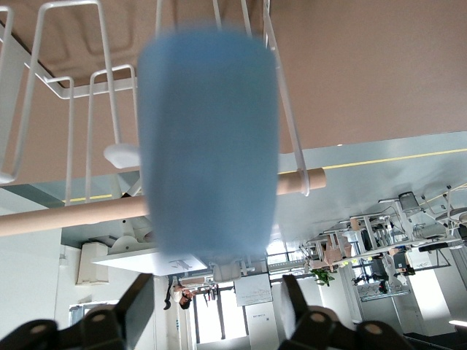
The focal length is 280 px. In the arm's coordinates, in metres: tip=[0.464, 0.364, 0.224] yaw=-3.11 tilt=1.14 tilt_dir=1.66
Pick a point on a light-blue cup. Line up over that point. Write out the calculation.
Light-blue cup: pixel (210, 146)
Where the gripper would land: (187, 7)
Gap right in the picture ≈ 0.008 m
Gap up in the picture ≈ 0.070 m (measured parallel to the ground, though from here the point appears below the landing spot)
Picture right, in the arm's axes = (cos(yaw), sin(yaw)) = (cos(-3.11), sin(-3.11)) = (-1.000, -0.032)
Picture up, in the arm's axes = (-sin(yaw), cos(yaw)) = (0.032, -1.000)
Move = gap right · picture right + gap up · picture up = 0.008 · (-1.000, -0.032) + 0.070 · (0.032, -1.000) = (-0.006, -0.070) m
Goal = tip + move = (0.464, 0.364) + (-0.006, -0.070) = (0.458, 0.294) m
Distance to move = √((-0.006)² + (-0.070)²) = 0.070 m
Already lined up (within 0.02 m)? 0.070 ≥ 0.02, so no
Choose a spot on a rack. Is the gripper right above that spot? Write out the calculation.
Rack: pixel (74, 95)
Where the gripper would land: (187, 7)
Gap right in the picture ≈ -0.134 m
Gap up in the picture ≈ -0.073 m
Picture right, in the arm's axes = (cos(yaw), sin(yaw)) = (cos(-3.11), sin(-3.11)) = (-1.000, -0.032)
Picture up, in the arm's axes = (-sin(yaw), cos(yaw)) = (0.032, -1.000)
Move = gap right · picture right + gap up · picture up = -0.134 · (-1.000, -0.032) + (-0.073) · (0.032, -1.000) = (0.132, 0.077) m
Goal = tip + move = (0.464, 0.364) + (0.132, 0.077) = (0.596, 0.441) m
Distance to move = √(0.132² + 0.077²) = 0.153 m
Lined up (within 0.02 m)? 0.153 ≥ 0.02, so no
